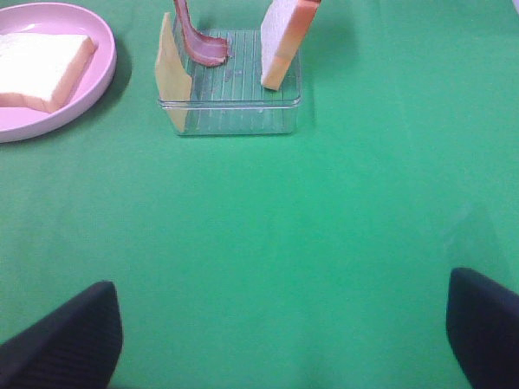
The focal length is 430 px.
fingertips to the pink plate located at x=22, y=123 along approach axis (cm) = 33.8
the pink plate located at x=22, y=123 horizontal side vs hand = left
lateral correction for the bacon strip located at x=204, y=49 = left
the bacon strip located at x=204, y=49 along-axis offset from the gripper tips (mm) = 428
